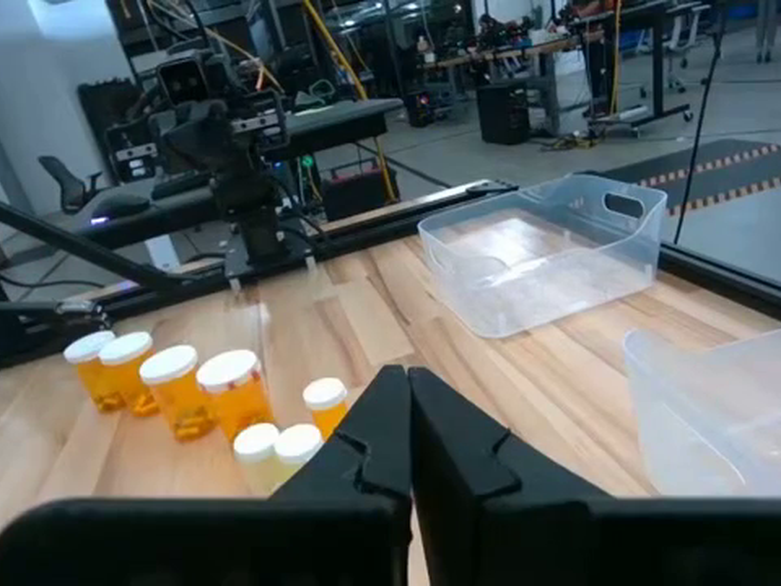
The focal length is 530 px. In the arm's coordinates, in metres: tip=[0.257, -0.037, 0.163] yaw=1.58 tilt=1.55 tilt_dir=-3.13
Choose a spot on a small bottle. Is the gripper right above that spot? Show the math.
Small bottle: at (124, 355)
Where the gripper would land: below the image
Gap right in the image: about -0.243 m
Gap up in the image: about 0.301 m
Image right, in the arm's axes = (cos(yaw), sin(yaw)) = (cos(1.58), sin(1.58)) = (-0.009, 1.000)
Image up, in the arm's axes = (-sin(yaw), cos(yaw)) = (-1.000, -0.009)
Move = gap right * image right + gap up * image up = -0.243 * (-0.009, 1.000) + 0.301 * (-1.000, -0.009) = (-0.299, -0.246) m
New position = tip + move = (0.257, -0.037) + (-0.299, -0.246) = (-0.042, -0.283) m
Distance to move = sqrt((-0.299)^2 + (-0.246)^2) = 0.387 m
Lined up (within 0.02 m)? 0.387 >= 0.02, so no
